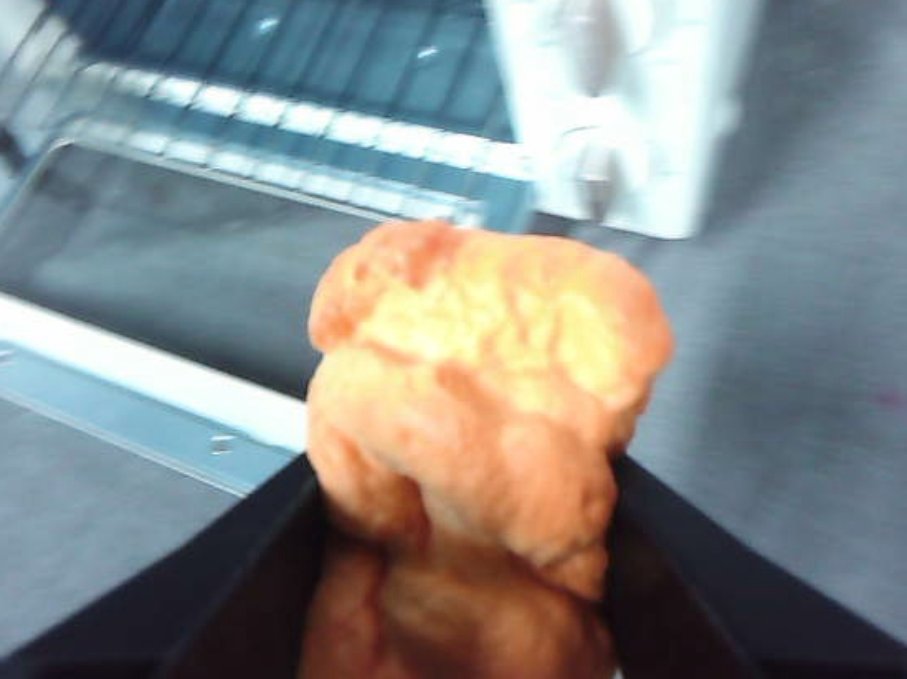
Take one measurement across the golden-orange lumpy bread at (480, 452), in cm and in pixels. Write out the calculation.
Actual size ≈ 3.9 cm
Opposite edges: (308, 448), (615, 456)
Size in pixels = sqrt((615 - 308)^2 + (456 - 448)^2) = 307 px
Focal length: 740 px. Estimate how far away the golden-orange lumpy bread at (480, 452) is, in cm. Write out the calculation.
Depth = focal length * actual size / size in pixels = 740 * 3.9 / 307 = 9.4 cm
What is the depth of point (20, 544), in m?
0.344
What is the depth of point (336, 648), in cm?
9.0
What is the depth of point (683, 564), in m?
0.081
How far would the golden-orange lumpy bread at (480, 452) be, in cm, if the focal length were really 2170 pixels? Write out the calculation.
Depth = focal length * actual size / size in pixels = 2170 * 3.9 / 307 = 27.6 cm
